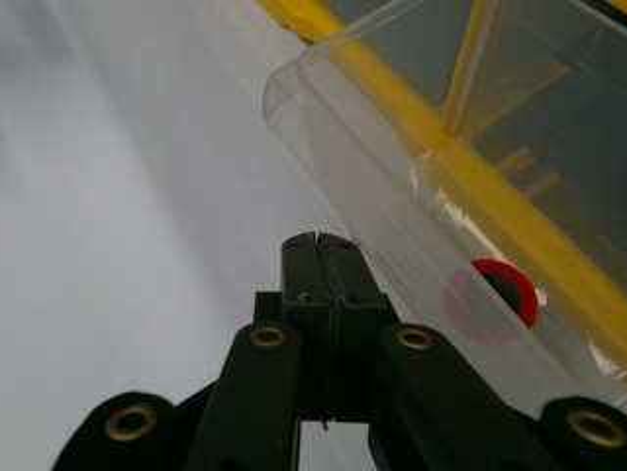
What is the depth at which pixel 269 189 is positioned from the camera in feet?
0.71

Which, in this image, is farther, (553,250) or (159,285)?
(159,285)

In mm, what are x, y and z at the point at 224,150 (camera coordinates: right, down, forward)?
(-49, -47, 230)

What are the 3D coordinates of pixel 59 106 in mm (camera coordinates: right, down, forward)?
(-164, -83, 259)

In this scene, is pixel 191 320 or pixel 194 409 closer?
pixel 194 409

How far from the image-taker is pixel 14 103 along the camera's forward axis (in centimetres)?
26.6

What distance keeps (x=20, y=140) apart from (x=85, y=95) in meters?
0.05

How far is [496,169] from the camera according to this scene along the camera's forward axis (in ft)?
0.59

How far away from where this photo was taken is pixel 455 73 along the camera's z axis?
0.539 feet

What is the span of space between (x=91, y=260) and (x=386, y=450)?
0.625 ft

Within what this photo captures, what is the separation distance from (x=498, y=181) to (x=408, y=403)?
138 mm

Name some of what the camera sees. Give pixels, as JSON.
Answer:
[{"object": "clear drawer", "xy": [406, 177]}, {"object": "red ring", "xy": [502, 291]}]

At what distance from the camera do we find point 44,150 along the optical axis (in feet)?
0.81

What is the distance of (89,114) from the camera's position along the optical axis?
25.3 cm

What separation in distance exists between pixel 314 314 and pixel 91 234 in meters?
0.18

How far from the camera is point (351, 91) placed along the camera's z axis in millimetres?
229

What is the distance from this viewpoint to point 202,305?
0.638ft

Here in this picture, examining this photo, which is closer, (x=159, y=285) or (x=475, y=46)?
(x=475, y=46)
